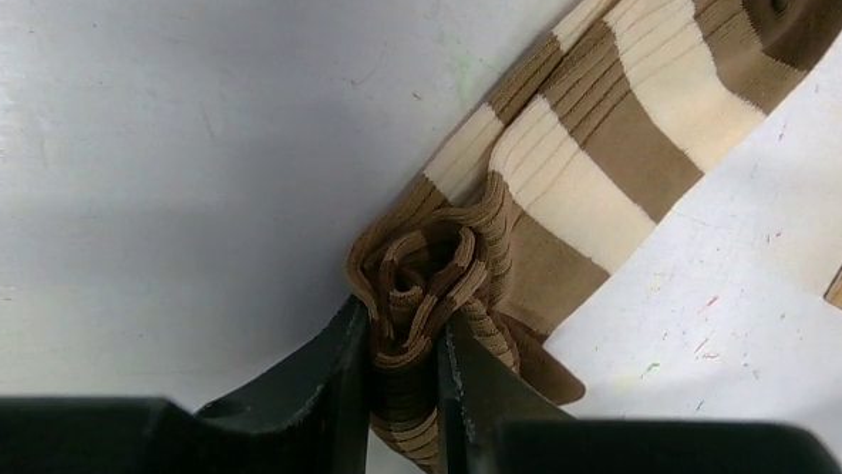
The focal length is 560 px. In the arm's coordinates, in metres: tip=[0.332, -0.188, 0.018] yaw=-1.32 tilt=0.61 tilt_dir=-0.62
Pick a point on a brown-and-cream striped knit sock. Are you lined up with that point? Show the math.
Brown-and-cream striped knit sock: at (709, 23)
Going straight down, the gripper lands at: (408, 307)
Offset right in the image ≈ 0.094 m
Offset up in the image ≈ 0.067 m
Image right, in the arm's axes = (cos(yaw), sin(yaw)) = (cos(-1.32), sin(-1.32)) = (0.248, -0.969)
Image up, in the arm's axes = (-sin(yaw), cos(yaw)) = (0.969, 0.248)
Move = offset right · image right + offset up · image up = 0.094 · (0.248, -0.969) + 0.067 · (0.969, 0.248) = (0.088, -0.074) m
New position = tip + move = (0.332, -0.188) + (0.088, -0.074) = (0.420, -0.262) m
Distance to move = √(0.088² + (-0.074)²) = 0.115 m
Lined up (within 0.02 m)? 0.115 ≥ 0.02, so no
